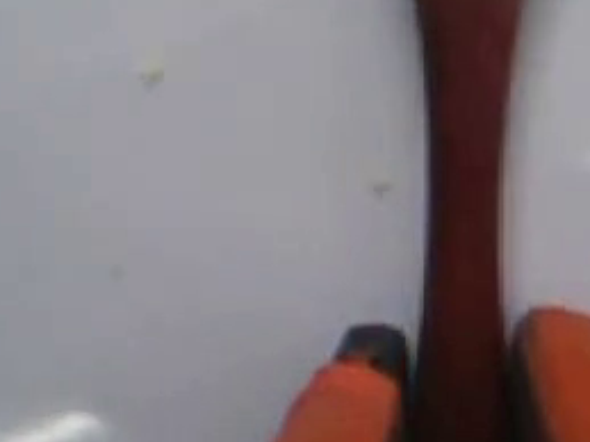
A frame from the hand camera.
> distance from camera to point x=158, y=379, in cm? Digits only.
12.8
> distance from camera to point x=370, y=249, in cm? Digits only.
12.4
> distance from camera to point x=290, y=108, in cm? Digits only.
12.1
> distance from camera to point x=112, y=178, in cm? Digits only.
12.4
